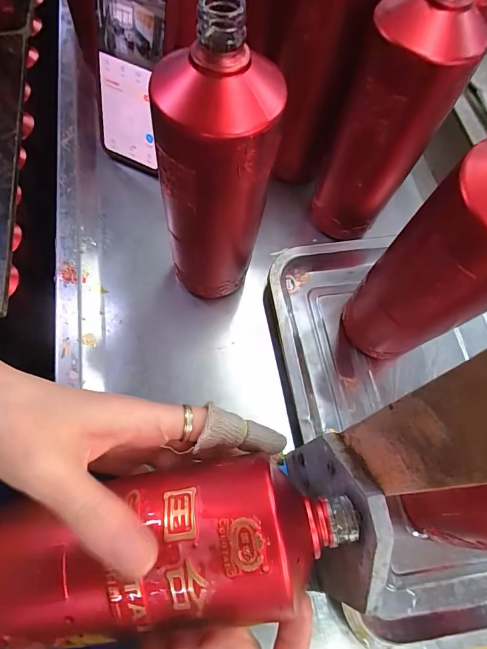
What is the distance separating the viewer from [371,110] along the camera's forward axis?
31.7cm

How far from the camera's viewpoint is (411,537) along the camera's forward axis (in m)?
0.29

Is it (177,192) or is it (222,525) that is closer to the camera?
(222,525)

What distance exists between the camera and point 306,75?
0.38m

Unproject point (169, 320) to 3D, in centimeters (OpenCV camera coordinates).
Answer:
(-7.5, -0.2, 37.3)

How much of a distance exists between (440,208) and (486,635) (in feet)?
0.96

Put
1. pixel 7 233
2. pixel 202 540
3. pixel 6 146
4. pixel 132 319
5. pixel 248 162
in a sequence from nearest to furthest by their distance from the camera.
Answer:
pixel 202 540
pixel 248 162
pixel 132 319
pixel 7 233
pixel 6 146

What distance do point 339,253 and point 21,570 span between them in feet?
1.20

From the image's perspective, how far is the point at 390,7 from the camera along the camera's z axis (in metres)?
0.31

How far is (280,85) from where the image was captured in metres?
0.24

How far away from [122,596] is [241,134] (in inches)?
9.65

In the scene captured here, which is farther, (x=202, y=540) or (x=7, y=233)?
(x=7, y=233)

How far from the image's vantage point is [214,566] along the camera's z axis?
15.2 cm

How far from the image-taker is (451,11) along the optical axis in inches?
11.21

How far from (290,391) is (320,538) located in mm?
154

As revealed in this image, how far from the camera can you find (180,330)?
1.223ft

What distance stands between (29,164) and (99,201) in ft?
1.34

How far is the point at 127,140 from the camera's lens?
1.419 ft

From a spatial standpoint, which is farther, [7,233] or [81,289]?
[7,233]

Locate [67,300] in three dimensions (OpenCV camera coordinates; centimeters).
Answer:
(-17.2, -2.1, 35.8)

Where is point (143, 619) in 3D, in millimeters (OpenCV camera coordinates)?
(-46, 134, 152)

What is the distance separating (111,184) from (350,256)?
0.907ft

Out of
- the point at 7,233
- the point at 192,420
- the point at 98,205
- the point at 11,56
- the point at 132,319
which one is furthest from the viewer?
the point at 11,56
